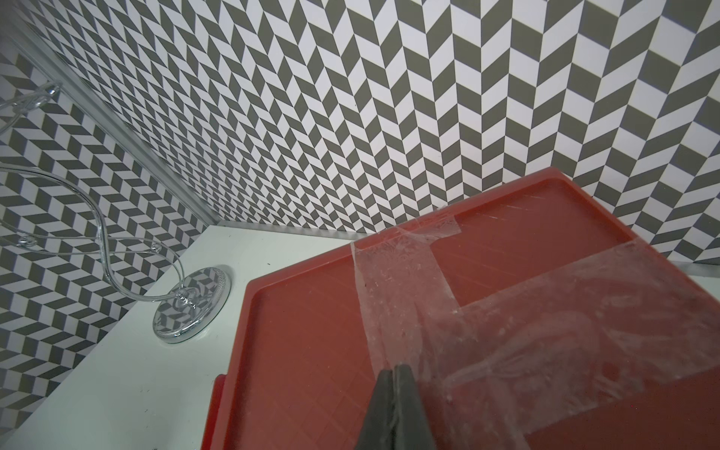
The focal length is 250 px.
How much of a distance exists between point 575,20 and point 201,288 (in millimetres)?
635

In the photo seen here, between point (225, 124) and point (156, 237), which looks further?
point (156, 237)

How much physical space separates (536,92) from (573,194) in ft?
0.48

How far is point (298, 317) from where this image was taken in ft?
0.46

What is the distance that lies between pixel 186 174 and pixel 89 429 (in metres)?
0.49

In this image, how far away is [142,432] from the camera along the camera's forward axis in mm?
368

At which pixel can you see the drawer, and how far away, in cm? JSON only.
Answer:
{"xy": [311, 331], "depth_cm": 13.4}

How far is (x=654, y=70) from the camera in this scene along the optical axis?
0.20 meters

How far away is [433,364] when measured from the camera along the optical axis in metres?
0.12

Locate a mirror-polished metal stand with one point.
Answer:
(190, 308)

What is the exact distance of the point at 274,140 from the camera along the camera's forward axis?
43.0cm

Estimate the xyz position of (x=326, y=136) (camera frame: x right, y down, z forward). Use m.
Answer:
(-0.057, -0.131, 0.382)

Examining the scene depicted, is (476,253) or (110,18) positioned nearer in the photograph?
(476,253)

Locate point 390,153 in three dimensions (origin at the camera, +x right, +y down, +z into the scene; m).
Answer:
(0.036, -0.100, 0.360)

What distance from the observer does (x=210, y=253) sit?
598 mm

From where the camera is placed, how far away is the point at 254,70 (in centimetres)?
34.7

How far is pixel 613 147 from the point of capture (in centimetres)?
25.3

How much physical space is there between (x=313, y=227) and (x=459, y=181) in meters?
0.34

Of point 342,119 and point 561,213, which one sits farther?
point 342,119
